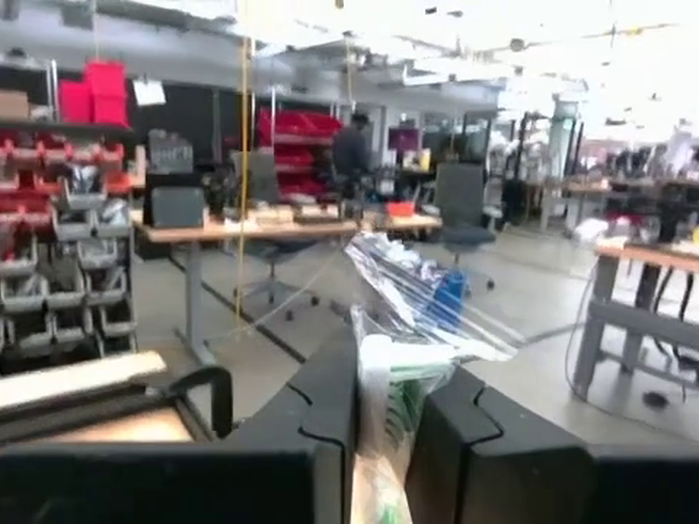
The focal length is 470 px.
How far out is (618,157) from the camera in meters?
5.39

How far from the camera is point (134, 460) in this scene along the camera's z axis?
0.03 metres

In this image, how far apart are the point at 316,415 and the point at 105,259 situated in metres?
2.22

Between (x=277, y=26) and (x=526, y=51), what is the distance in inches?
115.42

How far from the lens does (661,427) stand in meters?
2.27

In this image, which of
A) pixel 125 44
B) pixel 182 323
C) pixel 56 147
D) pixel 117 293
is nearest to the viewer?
pixel 56 147

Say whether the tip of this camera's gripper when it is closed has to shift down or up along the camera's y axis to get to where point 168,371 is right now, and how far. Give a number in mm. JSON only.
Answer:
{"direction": "down", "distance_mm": 144}

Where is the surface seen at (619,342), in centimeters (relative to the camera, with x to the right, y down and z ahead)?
(144.4, 43.4, 258.8)

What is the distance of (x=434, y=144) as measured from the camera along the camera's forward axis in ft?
19.38

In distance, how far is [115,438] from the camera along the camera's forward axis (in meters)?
0.56

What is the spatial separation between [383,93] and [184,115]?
2.43 metres

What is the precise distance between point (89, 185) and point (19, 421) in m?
1.63

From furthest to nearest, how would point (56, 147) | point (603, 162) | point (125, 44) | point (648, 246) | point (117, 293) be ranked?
1. point (603, 162)
2. point (125, 44)
3. point (648, 246)
4. point (117, 293)
5. point (56, 147)

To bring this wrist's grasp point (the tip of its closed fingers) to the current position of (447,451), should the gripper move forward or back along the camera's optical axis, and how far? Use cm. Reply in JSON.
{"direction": "back", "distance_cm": 4.4}

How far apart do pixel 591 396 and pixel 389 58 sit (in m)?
4.62

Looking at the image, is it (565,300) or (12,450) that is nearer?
(12,450)

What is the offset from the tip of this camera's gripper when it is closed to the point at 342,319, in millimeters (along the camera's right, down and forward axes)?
(-56, 386, 3201)

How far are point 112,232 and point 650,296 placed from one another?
270.5 centimetres

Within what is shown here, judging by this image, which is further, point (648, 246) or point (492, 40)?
point (492, 40)

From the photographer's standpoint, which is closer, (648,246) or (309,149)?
(648,246)

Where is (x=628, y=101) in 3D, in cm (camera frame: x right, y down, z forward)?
(309.8, -179.3, 539.4)

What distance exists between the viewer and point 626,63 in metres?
5.33

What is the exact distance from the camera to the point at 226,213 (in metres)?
2.51

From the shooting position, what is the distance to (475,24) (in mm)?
5380

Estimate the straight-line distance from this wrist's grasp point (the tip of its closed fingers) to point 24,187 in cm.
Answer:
221.1

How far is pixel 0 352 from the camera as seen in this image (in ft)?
5.98

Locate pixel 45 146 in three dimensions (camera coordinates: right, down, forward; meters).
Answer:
(-1.250, -0.476, 1.852)
